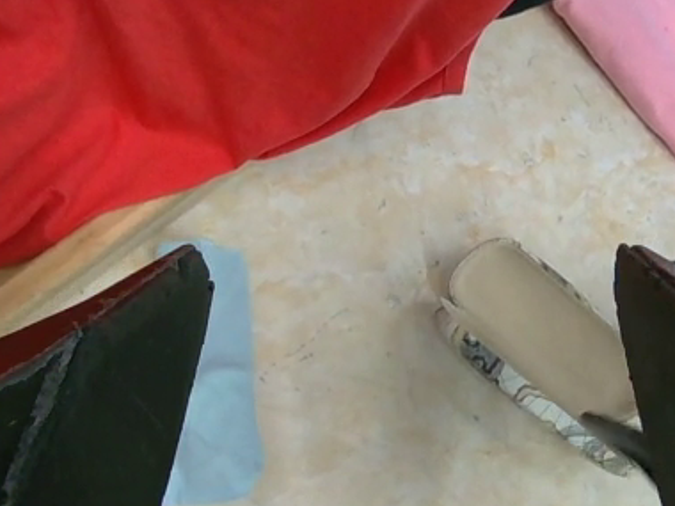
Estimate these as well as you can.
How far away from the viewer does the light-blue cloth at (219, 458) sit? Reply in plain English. 359 millimeters from the camera.
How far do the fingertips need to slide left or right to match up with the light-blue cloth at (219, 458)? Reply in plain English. Best guess: 100 millimeters left.
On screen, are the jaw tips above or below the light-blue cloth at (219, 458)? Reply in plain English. In the picture, the jaw tips are above the light-blue cloth at (219, 458).
